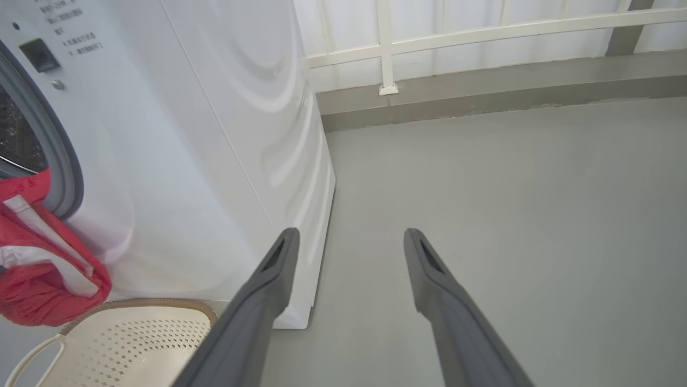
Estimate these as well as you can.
[request] The spot at <607, 191> and the white railing at <482, 31>: how much farther off is the second one, in centimetres?
[reply] 37.5 cm.
[request] Tell me how far into the scene the spot at <433, 82> sits, measured from the camera. Answer in centimetres.
[reply] 113.1 cm.
[request] What depth would a depth sensor at the camera report for the spot at <425, 329>, in centimetres?
[reply] 44.0 cm.
[request] Along the viewing direction, how far away is the spot at <160, 195>, in centimetres?
[reply] 25.8 cm.
[request] Find the distance between the spot at <496, 54> and the camera. Answer in centimetres.
[reply] 114.5 cm.
[request] Camera distance of the spot at <514, 52>, in centimetres?
[reply] 112.9 cm.
[request] Say the depth of the spot at <230, 219>. Answer in centimetres.
[reply] 27.5 cm.
[request] Roughly how far is the white railing at <482, 31> from the spot at <230, 219> in the actual scene, in centimetres?
[reply] 111.5 cm.
